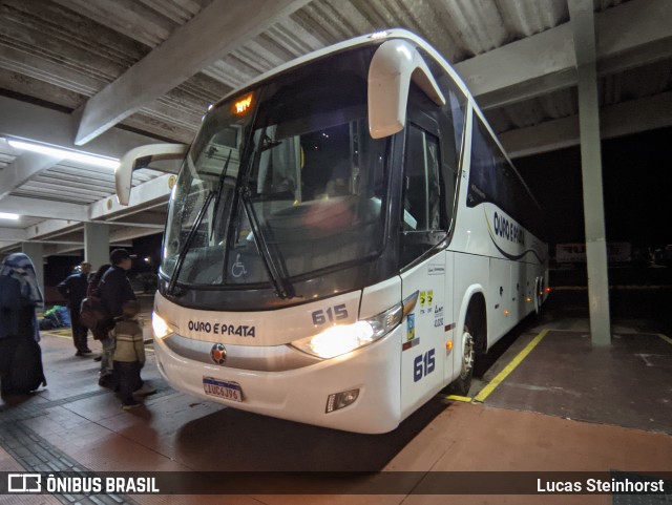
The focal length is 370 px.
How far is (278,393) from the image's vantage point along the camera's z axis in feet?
8.36

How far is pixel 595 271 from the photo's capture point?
22.7 feet

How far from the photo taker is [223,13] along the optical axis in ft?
16.4

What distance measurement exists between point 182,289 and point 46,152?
7.95 metres

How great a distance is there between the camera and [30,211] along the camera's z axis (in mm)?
13445

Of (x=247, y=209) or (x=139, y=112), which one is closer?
(x=247, y=209)

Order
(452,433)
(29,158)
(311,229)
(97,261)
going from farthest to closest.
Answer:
(97,261) → (29,158) → (452,433) → (311,229)

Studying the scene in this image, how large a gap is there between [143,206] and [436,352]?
12.5 meters

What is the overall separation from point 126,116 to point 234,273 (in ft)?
18.9

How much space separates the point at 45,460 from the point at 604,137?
13.4 metres

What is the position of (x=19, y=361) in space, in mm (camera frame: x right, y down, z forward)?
(-4161, 1435, 4855)

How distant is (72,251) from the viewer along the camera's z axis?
31.4 meters

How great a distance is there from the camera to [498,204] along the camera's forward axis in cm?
576

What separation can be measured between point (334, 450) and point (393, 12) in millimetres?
5950

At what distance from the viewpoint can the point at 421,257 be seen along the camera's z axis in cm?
295

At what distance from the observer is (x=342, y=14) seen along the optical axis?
5.55 m

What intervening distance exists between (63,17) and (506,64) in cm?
704

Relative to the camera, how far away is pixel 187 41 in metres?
5.45

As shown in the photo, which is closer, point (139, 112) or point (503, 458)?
point (503, 458)

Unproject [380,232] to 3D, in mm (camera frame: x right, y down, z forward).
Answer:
(312, -140, 2584)

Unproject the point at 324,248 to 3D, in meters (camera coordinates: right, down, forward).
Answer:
(-0.08, -0.03, 2.62)

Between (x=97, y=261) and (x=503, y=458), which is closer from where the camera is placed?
(x=503, y=458)

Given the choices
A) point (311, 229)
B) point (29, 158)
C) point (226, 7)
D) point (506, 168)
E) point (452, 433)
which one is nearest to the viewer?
point (311, 229)
